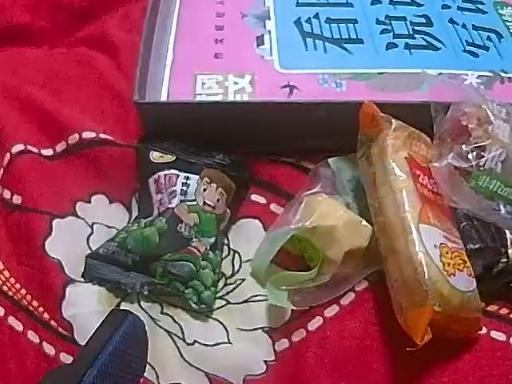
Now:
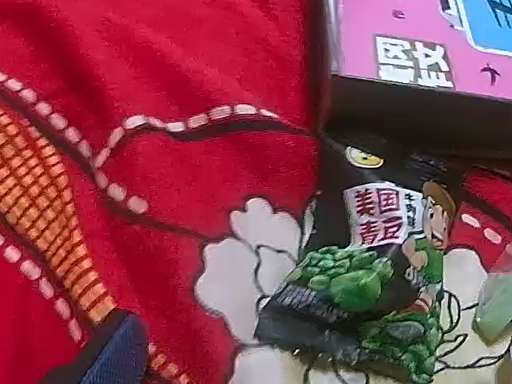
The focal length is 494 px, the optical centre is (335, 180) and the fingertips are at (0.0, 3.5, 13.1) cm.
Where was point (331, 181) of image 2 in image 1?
[142, 176]
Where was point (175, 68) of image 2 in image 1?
[46, 110]
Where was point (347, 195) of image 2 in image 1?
[149, 182]
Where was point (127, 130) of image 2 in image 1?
[12, 154]
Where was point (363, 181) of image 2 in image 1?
[158, 171]
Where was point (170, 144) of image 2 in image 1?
[39, 160]
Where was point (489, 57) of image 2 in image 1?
[291, 76]
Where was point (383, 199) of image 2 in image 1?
[167, 181]
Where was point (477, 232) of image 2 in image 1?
[263, 207]
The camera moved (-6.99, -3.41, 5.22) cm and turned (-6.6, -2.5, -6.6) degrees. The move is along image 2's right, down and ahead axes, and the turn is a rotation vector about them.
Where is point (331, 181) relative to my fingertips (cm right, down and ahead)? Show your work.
In image 1: (142, 176)
Lens distortion: too large to triangulate
Depth by eye ≈ 14.7 cm
Right of the camera = (x - centre x) * depth / focal length = (331 - 335) * 14.7 / 494 = -0.1 cm
Down from the camera = (y - centre y) * depth / focal length = (181 - 180) * 14.7 / 494 = 0.0 cm
From the fingertips = (right, down, depth) - fingertips = (-0.1, 0.0, 14.7) - (0.0, 3.5, 13.1) = (-0.1, -3.5, 1.6) cm
Between the fingers? no
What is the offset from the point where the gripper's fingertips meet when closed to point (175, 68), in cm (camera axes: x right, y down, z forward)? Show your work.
In image 1: (46, 110)
Lens distortion: too large to triangulate
Depth by eye ≈ 15.4 cm
Right of the camera ≈ -5.3 cm
Down from the camera ≈ -3.7 cm
From the fingertips = (right, down, depth) - fingertips = (-5.3, -3.7, 15.4) - (0.0, 3.5, 13.1) = (-5.3, -7.2, 2.3) cm
Between the fingers? no
